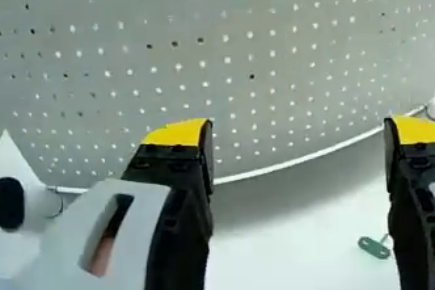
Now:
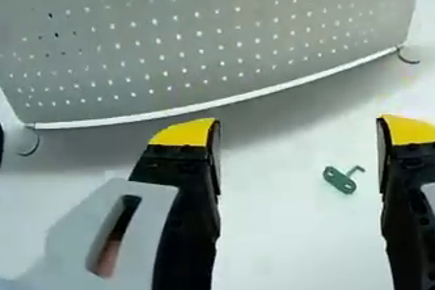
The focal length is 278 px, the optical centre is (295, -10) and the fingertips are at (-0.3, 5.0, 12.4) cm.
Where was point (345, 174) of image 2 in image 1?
[379, 242]
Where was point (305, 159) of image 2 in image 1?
[334, 231]
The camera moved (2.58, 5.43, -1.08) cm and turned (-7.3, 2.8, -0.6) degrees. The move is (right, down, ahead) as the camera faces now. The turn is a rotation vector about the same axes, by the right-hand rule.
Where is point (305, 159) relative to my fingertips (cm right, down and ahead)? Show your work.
Same point in image 1: (334, 231)
Lens distortion: too large to triangulate
Depth ~ 29.6 cm
Right of the camera ~ 1.2 cm
Down from the camera ~ 20.7 cm
Offset = (right, down, depth) - fingertips = (1.2, 20.7, 29.6) - (-0.3, 5.0, 12.4) = (1.5, 15.7, 17.2) cm
Between the fingers? no
